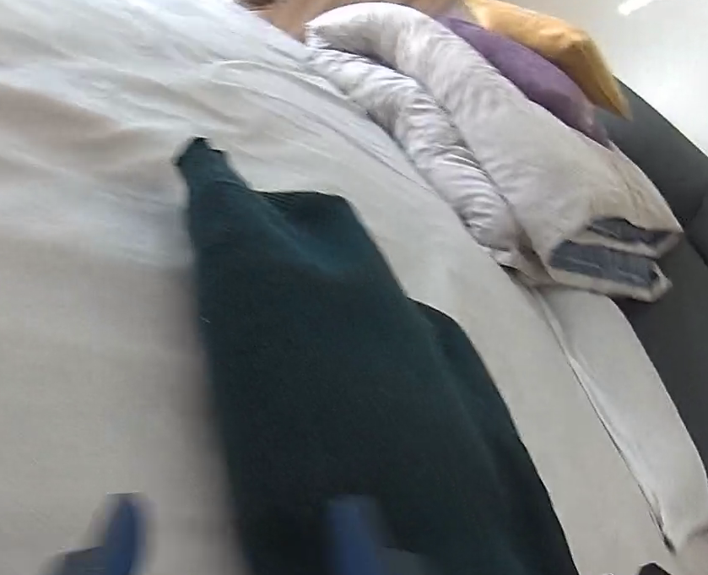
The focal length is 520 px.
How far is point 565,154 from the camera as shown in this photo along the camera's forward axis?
0.948 meters

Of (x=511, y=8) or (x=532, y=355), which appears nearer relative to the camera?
(x=532, y=355)

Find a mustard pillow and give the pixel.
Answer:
(542,28)

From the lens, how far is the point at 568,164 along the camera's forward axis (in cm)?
93.8

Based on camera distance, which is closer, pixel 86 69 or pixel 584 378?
pixel 86 69

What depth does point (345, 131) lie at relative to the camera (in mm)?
757

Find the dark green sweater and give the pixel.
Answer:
(338,371)

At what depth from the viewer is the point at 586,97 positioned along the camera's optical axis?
3.831 ft

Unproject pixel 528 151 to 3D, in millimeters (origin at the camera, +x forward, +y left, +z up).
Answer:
(962, -347, 270)

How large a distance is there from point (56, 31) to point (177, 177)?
20.6 cm

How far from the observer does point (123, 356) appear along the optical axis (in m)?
0.166

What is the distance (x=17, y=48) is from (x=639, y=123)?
1.713 m

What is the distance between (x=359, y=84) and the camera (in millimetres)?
1213

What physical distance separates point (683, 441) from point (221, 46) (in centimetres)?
124.2

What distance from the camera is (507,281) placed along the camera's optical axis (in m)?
0.870

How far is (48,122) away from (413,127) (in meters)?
0.987

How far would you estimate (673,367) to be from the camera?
4.074ft

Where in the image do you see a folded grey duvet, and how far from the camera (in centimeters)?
(491,151), 102.1 centimeters

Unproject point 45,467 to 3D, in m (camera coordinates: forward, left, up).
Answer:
(0.117, 0.082, -0.047)

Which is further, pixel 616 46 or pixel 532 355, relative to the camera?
pixel 616 46
